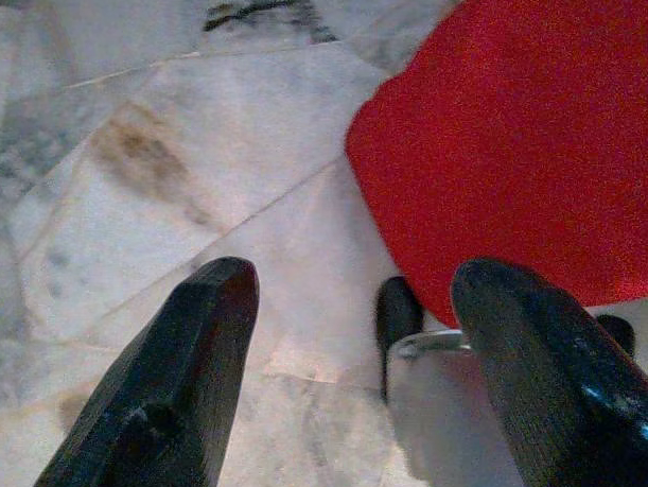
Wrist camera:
How much distance separates the camera from the point at <454, 131>? 419 millimetres, roughly.
distance from camera to the point at <114, 181>? Roughly 665 millimetres.
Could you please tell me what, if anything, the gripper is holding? The gripper does not appear to be holding anything.
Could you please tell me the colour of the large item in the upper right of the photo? Bright red
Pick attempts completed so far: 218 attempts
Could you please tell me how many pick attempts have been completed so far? So far, 218 pick attempts have been completed.
Estimate the distance between the camera and the point at <435, 82>. The point at <435, 82> sits about 418 millimetres away.
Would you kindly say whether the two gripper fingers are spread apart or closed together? Spread apart
Is the camera closer to the spot located at <517, 140> than to the point at <254, 312>? No.
